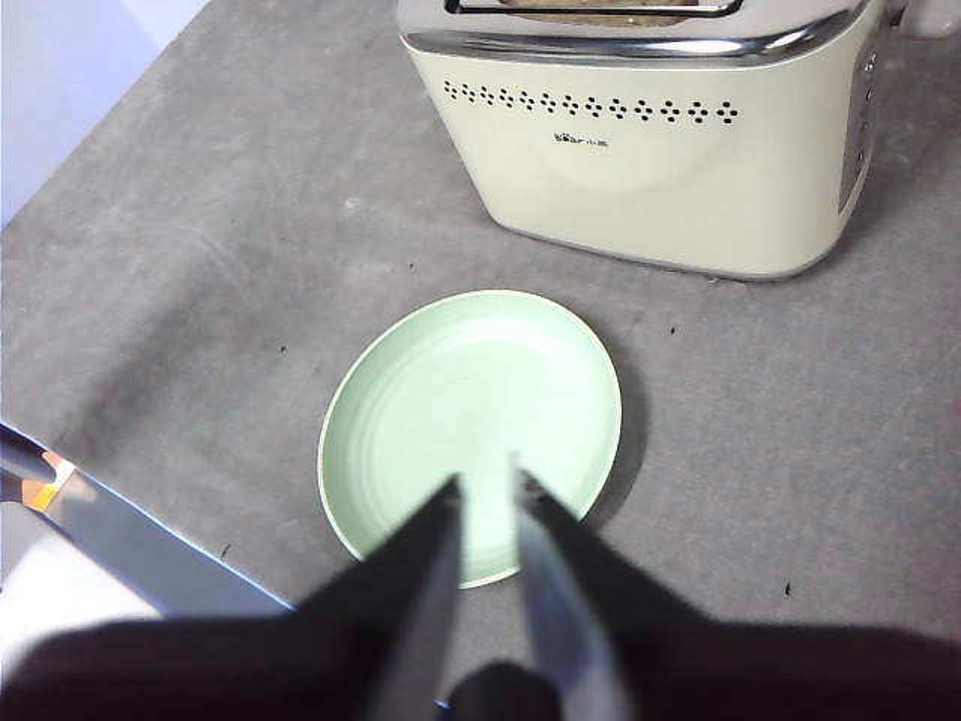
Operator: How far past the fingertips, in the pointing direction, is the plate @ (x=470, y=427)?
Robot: Along where the gripper points, the separation between its tips and the plate @ (x=470, y=427) is 27.3 cm.
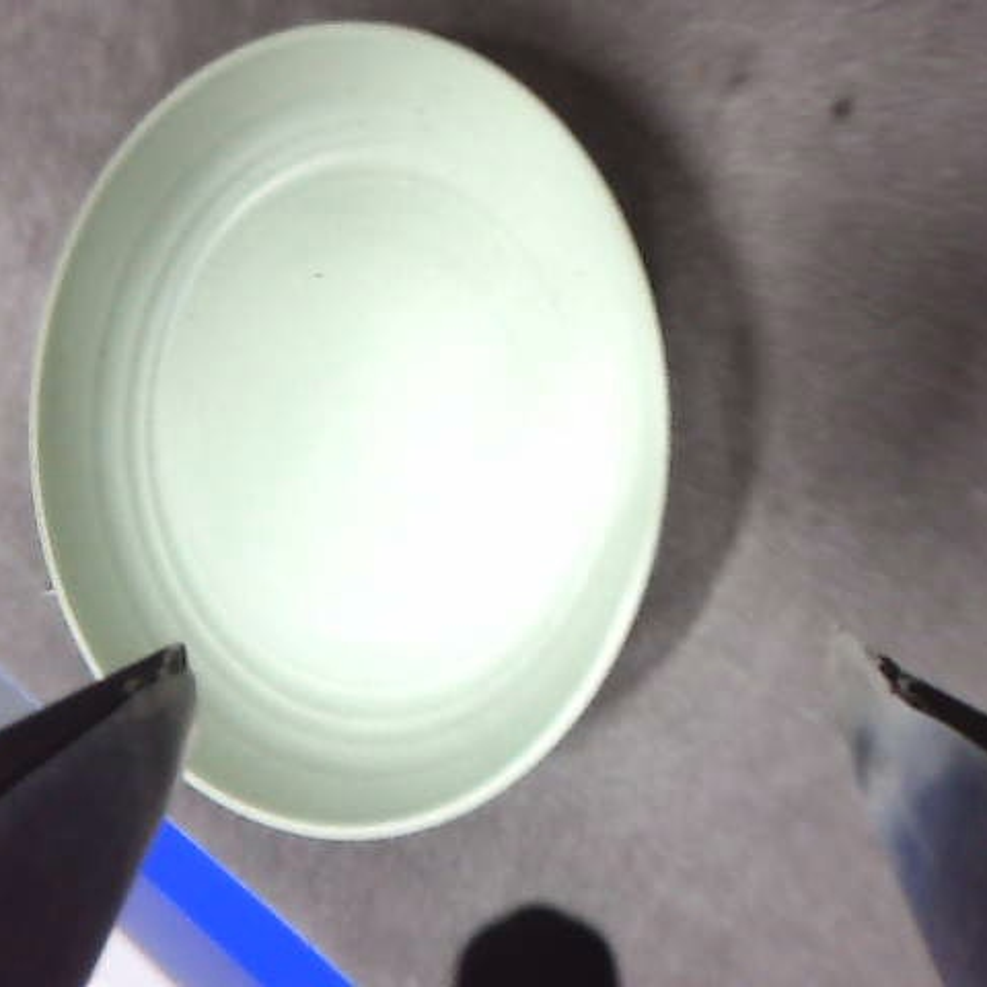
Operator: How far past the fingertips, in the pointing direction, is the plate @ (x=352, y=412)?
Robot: Along where the gripper points, the separation between its tips and the plate @ (x=352, y=412) is 12.2 cm.
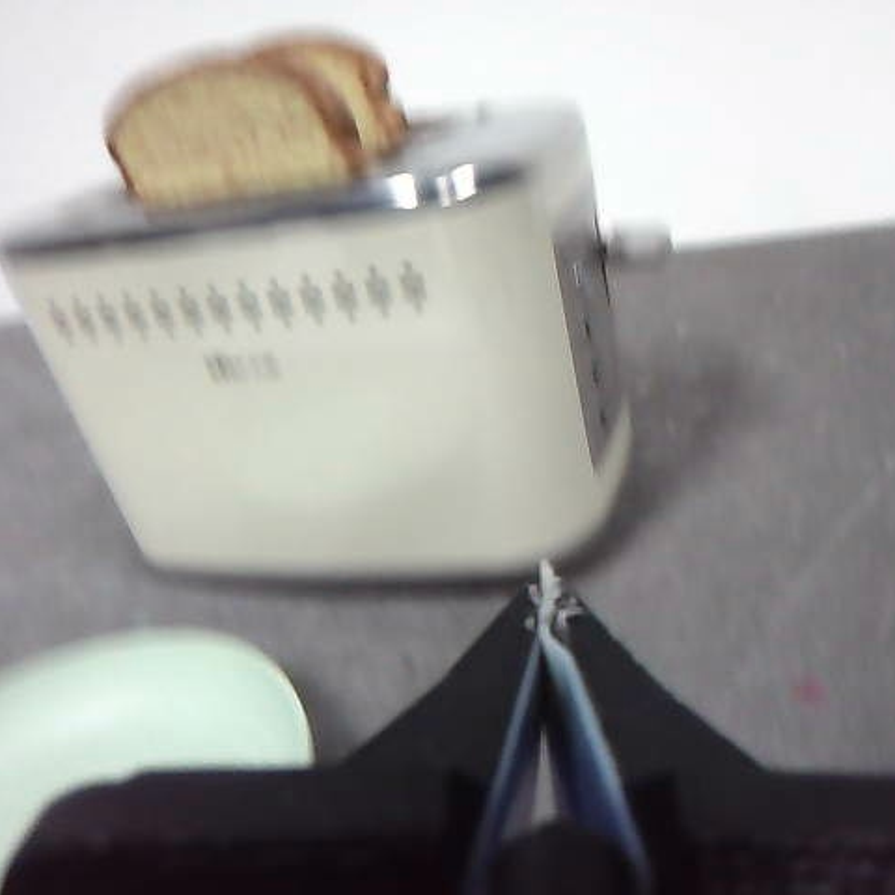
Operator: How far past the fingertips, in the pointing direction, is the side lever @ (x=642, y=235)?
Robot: Along where the gripper points, the separation between its tips and the side lever @ (x=642, y=235) is 27.1 cm.
